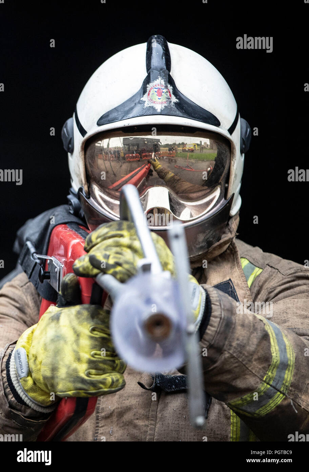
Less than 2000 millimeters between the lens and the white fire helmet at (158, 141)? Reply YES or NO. YES
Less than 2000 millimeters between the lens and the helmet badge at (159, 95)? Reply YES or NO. YES
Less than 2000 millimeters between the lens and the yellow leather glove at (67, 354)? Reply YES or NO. YES
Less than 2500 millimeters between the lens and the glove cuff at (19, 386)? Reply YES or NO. YES
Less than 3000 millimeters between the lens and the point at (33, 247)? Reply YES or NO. YES
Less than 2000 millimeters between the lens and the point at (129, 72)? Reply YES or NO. YES
